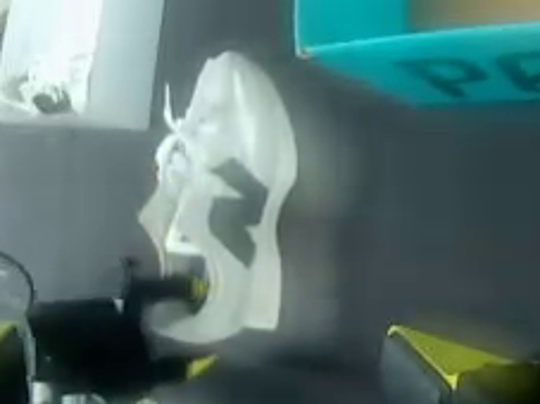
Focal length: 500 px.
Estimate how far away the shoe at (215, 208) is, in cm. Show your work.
True size ≈ 28.3 cm
Edge pixels: (199, 343), (235, 53)
Size in pixels = sqrt((235 - 199)^2 + (343 - 53)^2) = 292 px
Depth = focal length * true size / size in pixels = 500 * 28.3 / 292 = 48.5 cm
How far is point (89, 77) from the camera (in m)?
0.603
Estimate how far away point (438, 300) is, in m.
0.358
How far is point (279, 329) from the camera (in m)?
0.474
